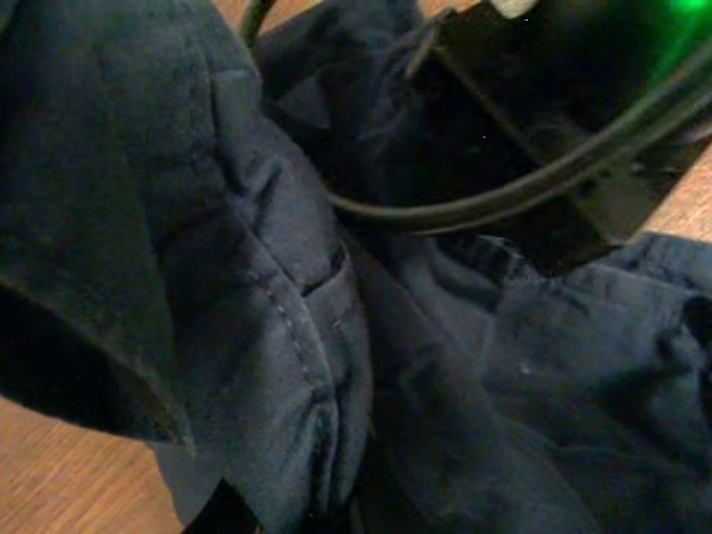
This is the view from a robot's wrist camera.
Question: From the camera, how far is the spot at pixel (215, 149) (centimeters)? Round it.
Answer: The spot at pixel (215, 149) appears at a camera distance of 9 cm.

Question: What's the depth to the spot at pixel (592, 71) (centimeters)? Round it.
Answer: From the lens, the spot at pixel (592, 71) is about 12 cm away.

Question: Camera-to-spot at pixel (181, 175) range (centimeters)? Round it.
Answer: The spot at pixel (181, 175) lies at roughly 9 cm from the camera.

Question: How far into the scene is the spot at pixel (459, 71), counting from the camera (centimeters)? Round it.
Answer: Seen from the camera, the spot at pixel (459, 71) lies at a depth of 11 cm.

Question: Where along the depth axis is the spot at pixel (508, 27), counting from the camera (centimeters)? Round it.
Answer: The distance between the lens and the spot at pixel (508, 27) is 13 cm.

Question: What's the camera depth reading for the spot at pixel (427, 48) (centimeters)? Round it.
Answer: By my estimate, the spot at pixel (427, 48) is 11 cm from the camera.

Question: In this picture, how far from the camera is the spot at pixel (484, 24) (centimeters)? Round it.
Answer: By my estimate, the spot at pixel (484, 24) is 12 cm from the camera.

